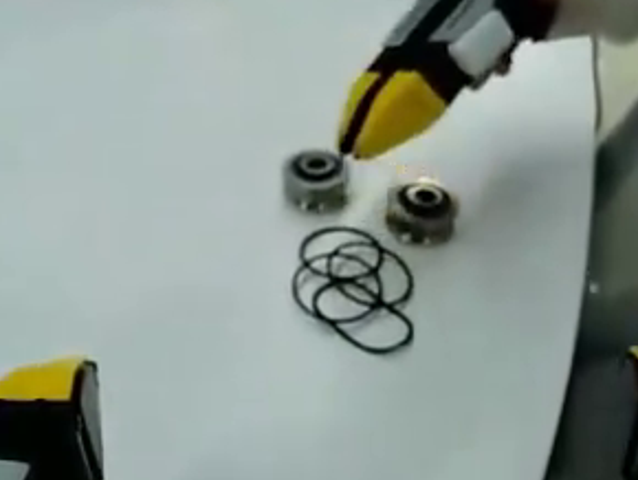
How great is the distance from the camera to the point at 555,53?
486 mm

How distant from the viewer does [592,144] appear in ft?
1.100

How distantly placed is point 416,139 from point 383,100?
127 millimetres

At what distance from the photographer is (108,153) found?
0.316 m

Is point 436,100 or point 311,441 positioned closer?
point 311,441

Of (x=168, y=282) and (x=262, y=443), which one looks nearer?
(x=262, y=443)

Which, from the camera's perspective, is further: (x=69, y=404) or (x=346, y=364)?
(x=346, y=364)

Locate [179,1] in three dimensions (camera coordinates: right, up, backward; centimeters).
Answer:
(-21.8, 34.7, -61.3)

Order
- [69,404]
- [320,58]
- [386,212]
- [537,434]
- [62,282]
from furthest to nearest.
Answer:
[320,58] > [386,212] > [62,282] > [537,434] > [69,404]

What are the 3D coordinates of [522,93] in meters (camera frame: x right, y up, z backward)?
(0.195, 0.135, -0.400)

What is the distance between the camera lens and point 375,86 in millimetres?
238

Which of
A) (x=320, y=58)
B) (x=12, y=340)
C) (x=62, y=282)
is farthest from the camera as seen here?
(x=320, y=58)

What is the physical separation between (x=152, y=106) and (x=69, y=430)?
1.105ft

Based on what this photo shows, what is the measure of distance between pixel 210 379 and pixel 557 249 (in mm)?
201

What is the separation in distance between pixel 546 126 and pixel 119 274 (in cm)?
34.0

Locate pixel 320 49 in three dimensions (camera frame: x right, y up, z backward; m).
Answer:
(0.000, 0.199, -0.463)

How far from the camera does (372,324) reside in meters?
0.219

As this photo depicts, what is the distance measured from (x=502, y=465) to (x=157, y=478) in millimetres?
134

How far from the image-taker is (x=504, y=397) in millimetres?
187

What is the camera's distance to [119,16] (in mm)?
569

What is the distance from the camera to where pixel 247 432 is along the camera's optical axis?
0.584 ft

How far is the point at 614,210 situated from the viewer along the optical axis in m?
0.309

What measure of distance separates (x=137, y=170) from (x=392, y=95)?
0.186 meters
